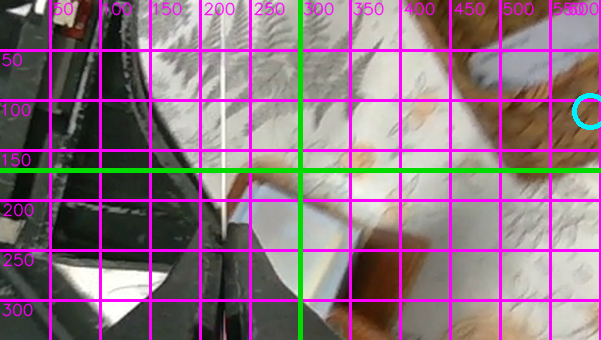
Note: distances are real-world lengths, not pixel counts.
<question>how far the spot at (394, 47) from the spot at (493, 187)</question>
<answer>3.8 in</answer>
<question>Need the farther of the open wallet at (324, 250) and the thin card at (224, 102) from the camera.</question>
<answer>The thin card</answer>
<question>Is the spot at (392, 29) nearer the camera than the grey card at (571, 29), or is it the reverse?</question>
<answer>The grey card at (571, 29)</answer>
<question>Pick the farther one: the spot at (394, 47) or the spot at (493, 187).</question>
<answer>The spot at (394, 47)</answer>
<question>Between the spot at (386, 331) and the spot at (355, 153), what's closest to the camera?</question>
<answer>The spot at (386, 331)</answer>
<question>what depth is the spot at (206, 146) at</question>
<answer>16.4 in</answer>
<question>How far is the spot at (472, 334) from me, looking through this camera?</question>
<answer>12.3 in</answer>
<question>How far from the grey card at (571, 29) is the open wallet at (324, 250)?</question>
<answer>6.0 in</answer>
